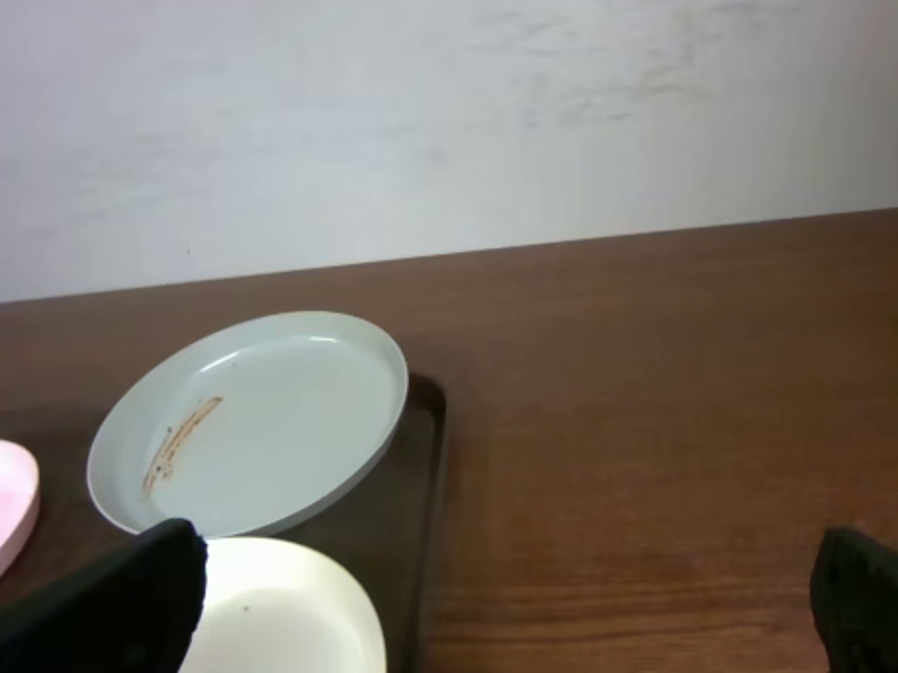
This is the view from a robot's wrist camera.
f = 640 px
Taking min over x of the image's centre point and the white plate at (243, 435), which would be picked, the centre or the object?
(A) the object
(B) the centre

(A)

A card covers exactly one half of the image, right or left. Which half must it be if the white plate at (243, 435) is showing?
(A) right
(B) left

(A)

